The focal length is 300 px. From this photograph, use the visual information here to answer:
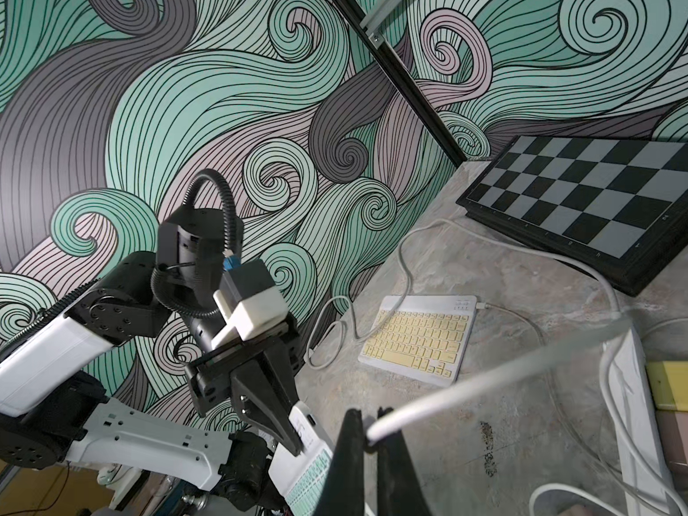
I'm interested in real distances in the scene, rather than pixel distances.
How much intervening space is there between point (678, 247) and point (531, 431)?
249 mm

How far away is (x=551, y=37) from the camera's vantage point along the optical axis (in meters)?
0.409

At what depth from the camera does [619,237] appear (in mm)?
329

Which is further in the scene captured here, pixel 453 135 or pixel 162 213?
pixel 453 135

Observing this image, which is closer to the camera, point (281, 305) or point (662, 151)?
point (281, 305)

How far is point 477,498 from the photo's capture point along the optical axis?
0.330m

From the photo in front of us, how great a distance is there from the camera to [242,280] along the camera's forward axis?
0.778 feet

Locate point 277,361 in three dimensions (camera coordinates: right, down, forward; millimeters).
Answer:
(-60, 89, 282)

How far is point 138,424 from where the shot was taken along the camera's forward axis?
463mm

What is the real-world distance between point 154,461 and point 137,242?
1.389 ft

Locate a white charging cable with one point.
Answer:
[462, 391]

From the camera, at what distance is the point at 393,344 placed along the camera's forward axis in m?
0.579

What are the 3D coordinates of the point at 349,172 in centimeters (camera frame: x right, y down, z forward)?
(1.7, -20.6, 76.6)

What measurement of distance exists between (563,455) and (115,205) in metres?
0.839

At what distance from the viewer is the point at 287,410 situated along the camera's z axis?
10.54 inches

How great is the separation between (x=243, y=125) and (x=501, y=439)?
71.0cm

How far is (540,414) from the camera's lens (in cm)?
32.7

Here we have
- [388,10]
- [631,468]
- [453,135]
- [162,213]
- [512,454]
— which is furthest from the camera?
[453,135]
